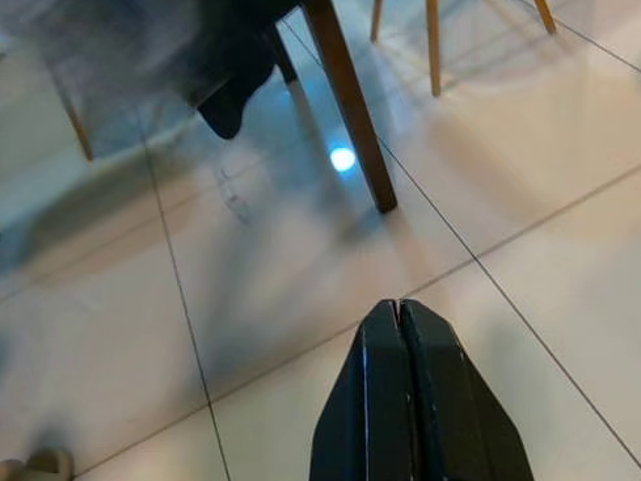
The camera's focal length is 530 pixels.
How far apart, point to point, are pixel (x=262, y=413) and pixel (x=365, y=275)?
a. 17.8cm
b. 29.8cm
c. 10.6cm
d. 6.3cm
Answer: b
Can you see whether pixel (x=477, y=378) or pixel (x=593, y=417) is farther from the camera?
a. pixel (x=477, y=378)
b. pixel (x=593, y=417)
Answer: b
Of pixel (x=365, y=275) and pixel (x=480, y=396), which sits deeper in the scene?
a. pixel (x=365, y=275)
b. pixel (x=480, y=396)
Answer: a
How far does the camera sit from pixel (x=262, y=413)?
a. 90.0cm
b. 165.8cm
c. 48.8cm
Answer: a
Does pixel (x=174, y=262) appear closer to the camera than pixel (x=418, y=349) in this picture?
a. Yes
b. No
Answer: b
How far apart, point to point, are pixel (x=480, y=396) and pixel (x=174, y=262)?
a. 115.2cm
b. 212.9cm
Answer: a
